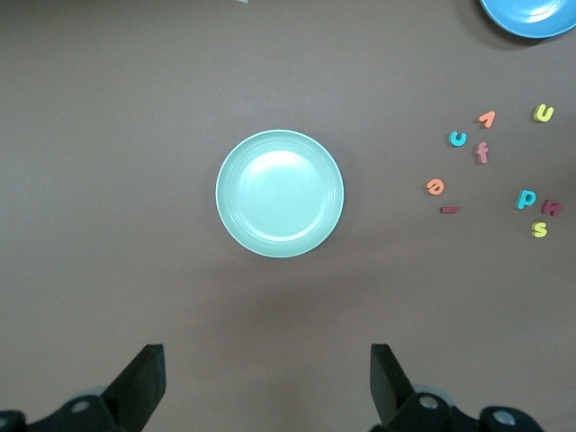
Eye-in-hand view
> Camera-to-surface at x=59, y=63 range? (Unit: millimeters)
approximately 533 mm
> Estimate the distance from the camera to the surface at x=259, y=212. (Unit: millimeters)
approximately 561 mm
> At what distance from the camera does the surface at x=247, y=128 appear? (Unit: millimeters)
approximately 549 mm
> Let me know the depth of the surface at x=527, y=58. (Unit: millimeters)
approximately 539 mm
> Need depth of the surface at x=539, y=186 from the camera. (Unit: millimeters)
approximately 567 mm
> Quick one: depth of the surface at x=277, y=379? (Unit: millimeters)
approximately 606 mm
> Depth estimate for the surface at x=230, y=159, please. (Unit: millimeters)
approximately 536 mm
